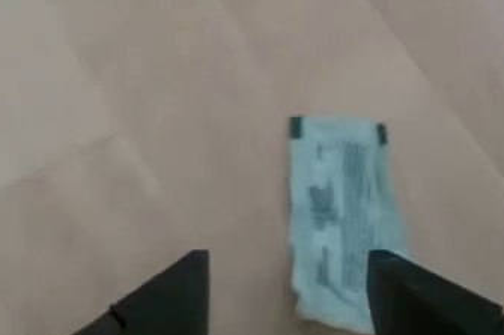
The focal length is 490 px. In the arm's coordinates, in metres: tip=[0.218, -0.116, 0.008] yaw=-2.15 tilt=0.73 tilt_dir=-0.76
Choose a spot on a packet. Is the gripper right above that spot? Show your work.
Packet: at (342, 220)
Where the gripper would land: (267, 285)
Gap right in the picture ≈ 0.022 m
Gap up in the picture ≈ 0.018 m
Picture right, in the arm's axes = (cos(yaw), sin(yaw)) = (cos(-2.15), sin(-2.15)) = (-0.547, -0.837)
Picture up, in the arm's axes = (-sin(yaw), cos(yaw)) = (0.837, -0.547)
Move = gap right × picture right + gap up × picture up = 0.022 × (-0.547, -0.837) + 0.018 × (0.837, -0.547) = (0.003, -0.028) m
New position = tip + move = (0.218, -0.116) + (0.003, -0.028) = (0.221, -0.144) m
Length of the move = √(0.003² + (-0.028)²) = 0.028 m
Lined up (within 0.02 m)? 0.028 ≥ 0.02, so no
